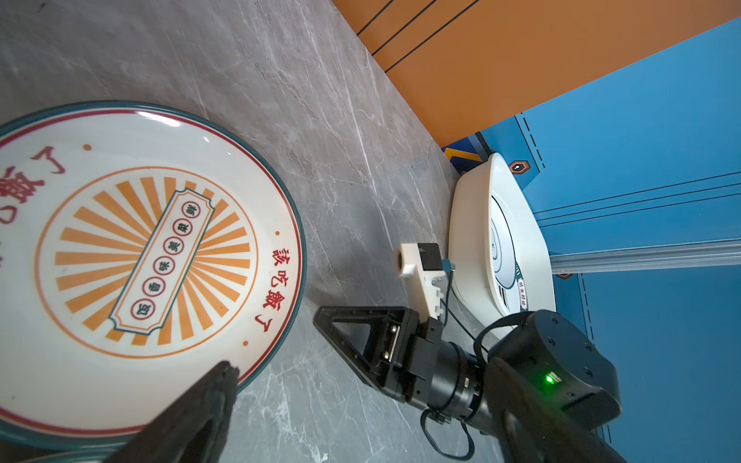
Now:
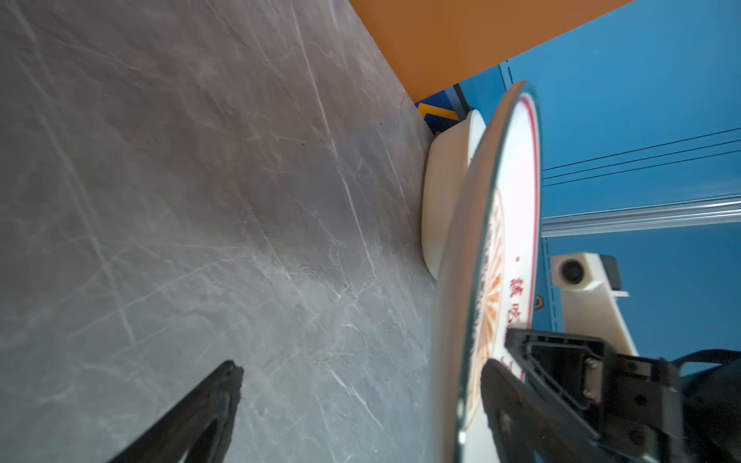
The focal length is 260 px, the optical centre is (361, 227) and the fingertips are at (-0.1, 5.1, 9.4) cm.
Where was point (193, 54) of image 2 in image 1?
[286, 127]
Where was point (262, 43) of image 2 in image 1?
[326, 115]
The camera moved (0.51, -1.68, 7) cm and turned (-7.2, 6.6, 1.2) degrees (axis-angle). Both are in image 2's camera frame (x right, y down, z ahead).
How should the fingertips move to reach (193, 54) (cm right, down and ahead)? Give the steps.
Match in image 1: (286, 127)
Lens distortion: small
With the camera's turn undone = (286, 127) rotated by (7.2, -6.6, -1.2) degrees = (244, 84)
Disparity in x = 244 - 193 = 51 px
Pixels from centre = 244 - 361 = -117 px
Depth = (focal length * move right - pixels from centre * move ahead) / disparity = (260 * 0.51 - (-117) * 7) / 51 = (132.6 - (-819)) / 51 = 951.6 / 51 = 18.7 cm
Right of the camera: about -12.1 cm
Down from the camera: about -11.7 cm
Offset = (right, down, depth) - fingertips = (-12.1, -11.7, 18.7) - (-0.1, 5.1, 9.4) = (-12.0, -16.8, 9.3) cm
Would closing now pinch that exact spot? no
